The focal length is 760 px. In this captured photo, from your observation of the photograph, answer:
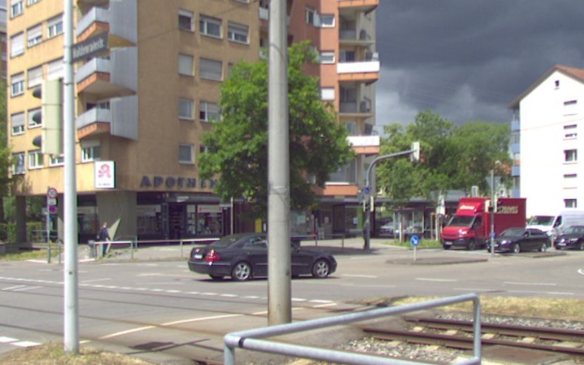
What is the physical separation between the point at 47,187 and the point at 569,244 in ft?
111

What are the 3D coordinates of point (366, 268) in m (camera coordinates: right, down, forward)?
(3.06, 3.44, 31.08)

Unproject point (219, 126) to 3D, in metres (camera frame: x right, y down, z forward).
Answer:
(-4.05, -2.99, 42.01)

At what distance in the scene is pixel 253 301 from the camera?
15631 mm

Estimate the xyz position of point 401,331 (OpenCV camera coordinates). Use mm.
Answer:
(1599, 2116, 10998)

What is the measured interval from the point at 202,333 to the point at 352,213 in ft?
173

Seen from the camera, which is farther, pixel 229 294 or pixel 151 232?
pixel 151 232

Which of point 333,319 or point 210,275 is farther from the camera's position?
point 210,275

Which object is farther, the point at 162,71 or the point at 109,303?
the point at 162,71

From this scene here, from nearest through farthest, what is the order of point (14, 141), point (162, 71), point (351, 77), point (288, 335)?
1. point (288, 335)
2. point (162, 71)
3. point (14, 141)
4. point (351, 77)

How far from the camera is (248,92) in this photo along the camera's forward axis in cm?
3772

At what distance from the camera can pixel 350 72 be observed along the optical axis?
58.8 meters

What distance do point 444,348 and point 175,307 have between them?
20.8ft

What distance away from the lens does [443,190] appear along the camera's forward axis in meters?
51.7

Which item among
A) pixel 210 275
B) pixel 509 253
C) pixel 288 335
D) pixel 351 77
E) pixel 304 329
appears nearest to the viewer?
pixel 288 335

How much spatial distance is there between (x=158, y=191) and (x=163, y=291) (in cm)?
2802

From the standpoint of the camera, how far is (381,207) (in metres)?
50.8

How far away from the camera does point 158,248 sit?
46411 millimetres

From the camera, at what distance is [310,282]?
73.1 ft

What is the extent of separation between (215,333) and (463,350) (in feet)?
11.3

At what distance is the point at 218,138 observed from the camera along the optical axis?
132 ft

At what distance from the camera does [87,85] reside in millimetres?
43947

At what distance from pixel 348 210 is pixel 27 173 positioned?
84.7 ft
